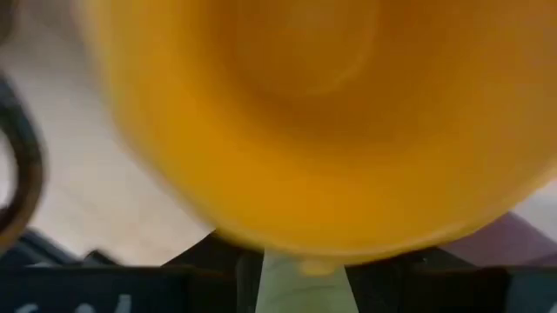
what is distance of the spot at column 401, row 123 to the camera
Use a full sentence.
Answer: The range from the camera to the spot at column 401, row 123 is 9.1 cm.
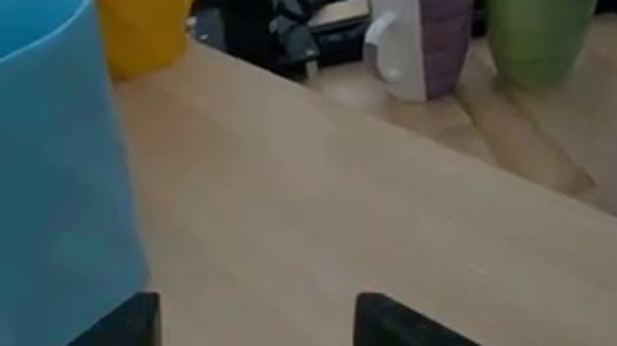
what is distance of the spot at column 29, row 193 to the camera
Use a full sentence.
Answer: The range from the camera to the spot at column 29, row 193 is 16.2 cm.
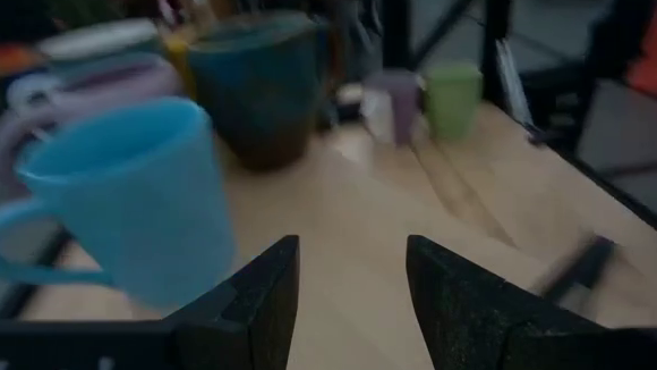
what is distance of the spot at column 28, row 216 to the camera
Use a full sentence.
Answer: The range from the camera to the spot at column 28, row 216 is 16.5 cm.
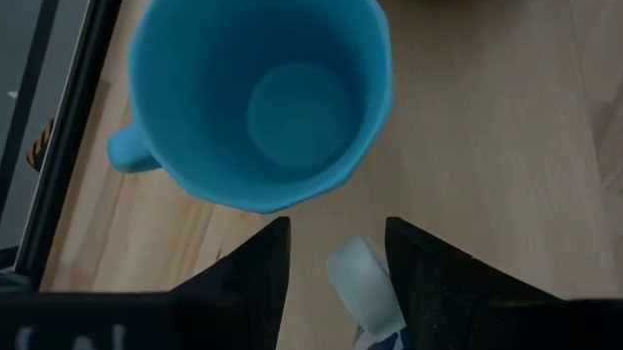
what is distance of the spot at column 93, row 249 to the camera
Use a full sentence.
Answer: The range from the camera to the spot at column 93, row 249 is 35.3 cm.
